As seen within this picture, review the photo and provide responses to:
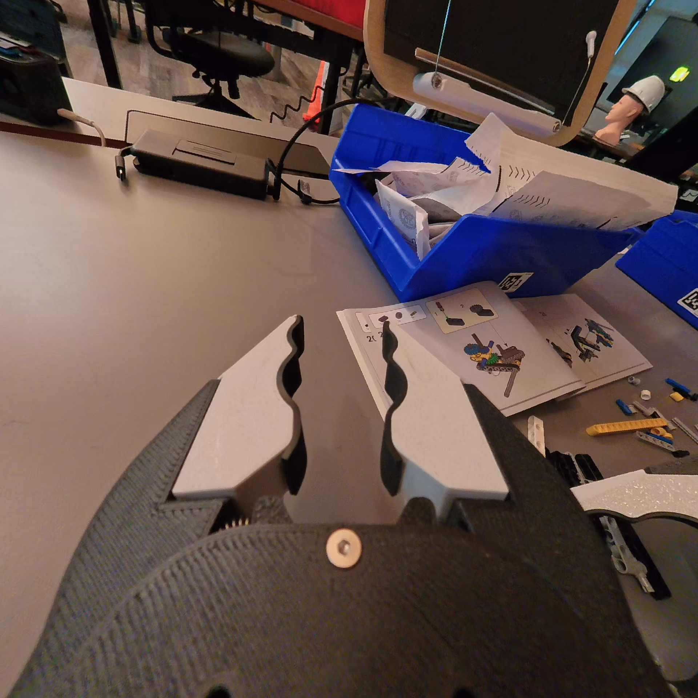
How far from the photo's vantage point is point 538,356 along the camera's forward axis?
0.25 metres

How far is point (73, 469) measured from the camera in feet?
0.45

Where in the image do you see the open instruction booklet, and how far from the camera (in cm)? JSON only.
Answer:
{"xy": [490, 347], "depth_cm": 25.6}

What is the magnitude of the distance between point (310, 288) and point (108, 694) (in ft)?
0.81

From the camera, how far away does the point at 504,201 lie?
22.0cm

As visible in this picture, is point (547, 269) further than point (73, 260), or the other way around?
point (547, 269)

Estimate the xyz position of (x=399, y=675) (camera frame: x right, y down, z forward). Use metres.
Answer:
(0.007, 0.042, 0.038)

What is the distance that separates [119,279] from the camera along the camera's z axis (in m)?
0.21

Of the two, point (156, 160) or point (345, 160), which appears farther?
point (345, 160)

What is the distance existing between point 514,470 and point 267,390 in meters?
0.07

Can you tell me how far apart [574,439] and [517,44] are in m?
0.41

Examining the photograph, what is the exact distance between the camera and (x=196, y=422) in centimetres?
7.9

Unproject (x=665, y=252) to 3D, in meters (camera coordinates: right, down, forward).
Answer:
(0.517, -0.158, 0.478)

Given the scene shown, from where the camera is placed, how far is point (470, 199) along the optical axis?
258 mm

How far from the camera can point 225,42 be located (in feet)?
5.29

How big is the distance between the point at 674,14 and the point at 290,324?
825.0cm

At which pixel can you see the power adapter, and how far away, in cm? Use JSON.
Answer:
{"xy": [200, 166], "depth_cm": 29.8}

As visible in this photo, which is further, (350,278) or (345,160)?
(345,160)

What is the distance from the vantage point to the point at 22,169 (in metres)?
0.25
